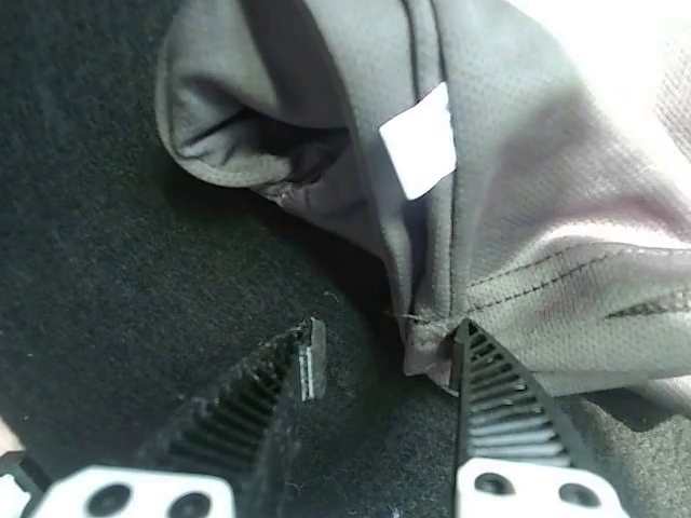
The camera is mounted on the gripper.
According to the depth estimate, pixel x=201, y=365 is 16 centimeters from the camera.
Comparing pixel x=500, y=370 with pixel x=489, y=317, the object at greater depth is pixel x=489, y=317.
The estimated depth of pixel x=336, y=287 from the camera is 15 centimeters.
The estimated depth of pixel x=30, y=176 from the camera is 14 centimeters.
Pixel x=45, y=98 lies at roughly 14 centimeters from the camera.
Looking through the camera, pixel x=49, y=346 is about 15 centimeters away.
